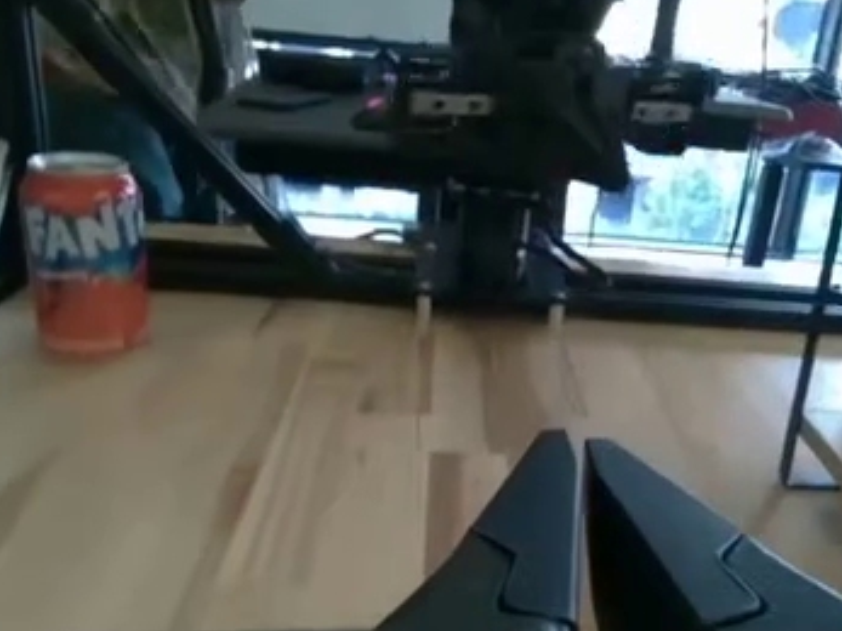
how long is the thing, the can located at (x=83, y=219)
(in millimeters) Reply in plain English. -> At its longest, the can located at (x=83, y=219) measures roughly 123 mm.
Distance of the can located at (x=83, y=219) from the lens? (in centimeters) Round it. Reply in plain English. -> The camera sees the can located at (x=83, y=219) at a depth of 46 cm.
